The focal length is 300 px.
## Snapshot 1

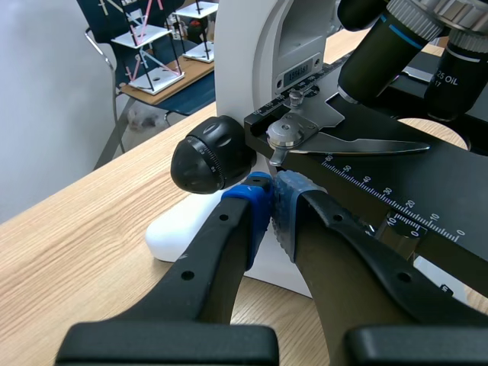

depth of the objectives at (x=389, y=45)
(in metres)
It's about 0.12 m away.
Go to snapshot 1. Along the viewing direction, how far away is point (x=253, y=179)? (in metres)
Point (x=253, y=179) sits about 0.12 m away.
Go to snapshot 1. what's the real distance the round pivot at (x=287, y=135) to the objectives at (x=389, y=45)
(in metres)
I'd say 0.06 m.
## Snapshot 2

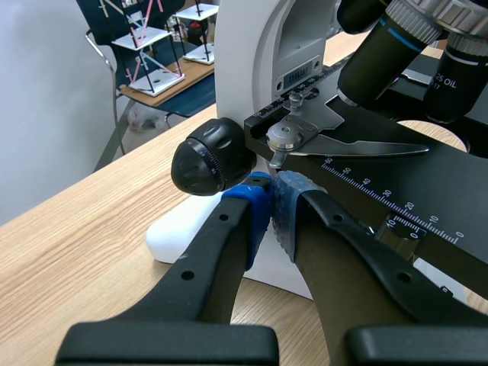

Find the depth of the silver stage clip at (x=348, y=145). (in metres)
I'd say 0.15 m.
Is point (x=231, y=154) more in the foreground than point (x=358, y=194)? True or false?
False.
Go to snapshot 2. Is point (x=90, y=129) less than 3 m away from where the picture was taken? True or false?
True.
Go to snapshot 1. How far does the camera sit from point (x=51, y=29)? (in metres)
The depth is 1.12 m.
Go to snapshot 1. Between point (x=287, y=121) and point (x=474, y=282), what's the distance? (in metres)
The distance is about 0.10 m.
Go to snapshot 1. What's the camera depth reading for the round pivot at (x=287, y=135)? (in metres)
0.14 m from the camera.
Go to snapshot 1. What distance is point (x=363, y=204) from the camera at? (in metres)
Estimated at 0.13 m.
